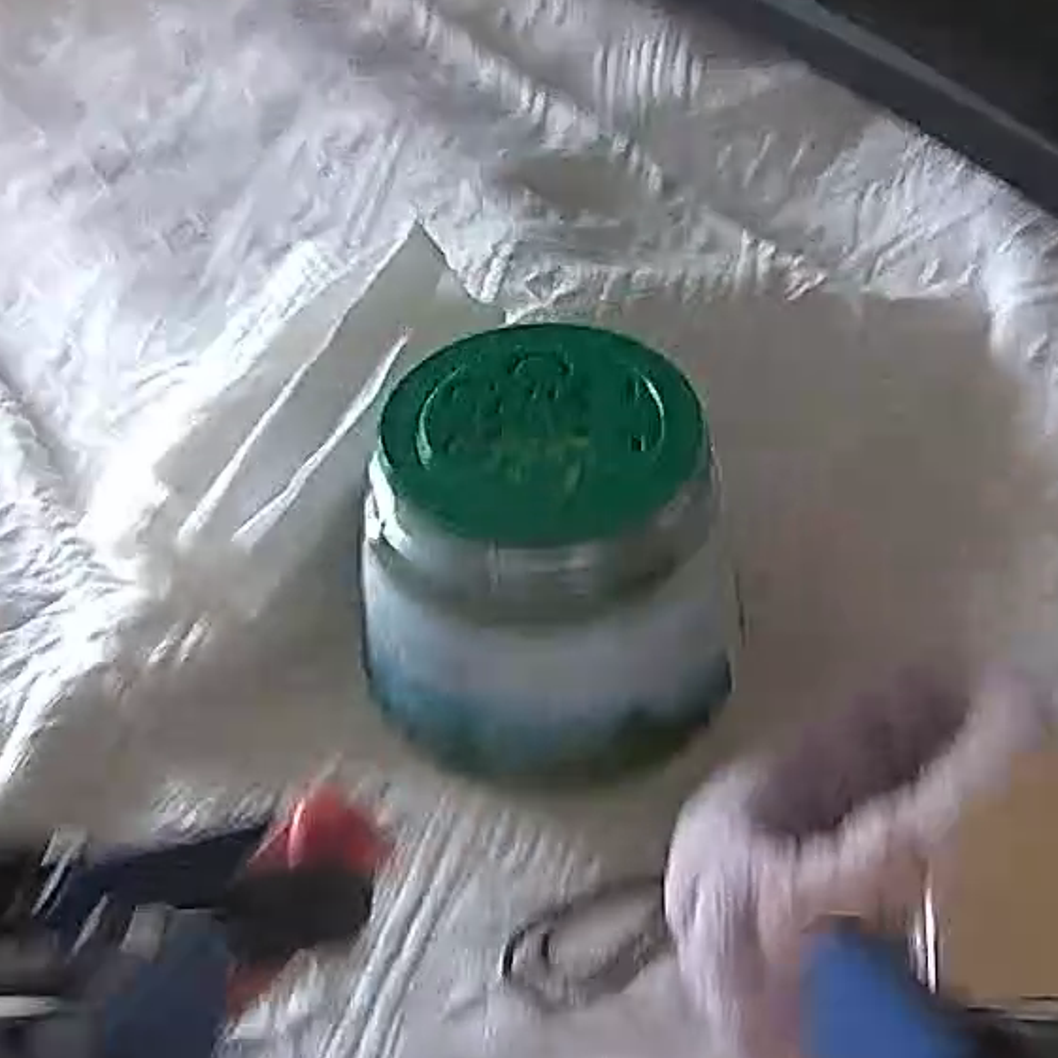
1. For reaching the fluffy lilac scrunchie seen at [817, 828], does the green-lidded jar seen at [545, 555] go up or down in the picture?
down
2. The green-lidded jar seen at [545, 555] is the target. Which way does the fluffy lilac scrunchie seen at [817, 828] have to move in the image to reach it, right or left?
left
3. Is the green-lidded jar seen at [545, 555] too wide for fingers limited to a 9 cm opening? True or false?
false
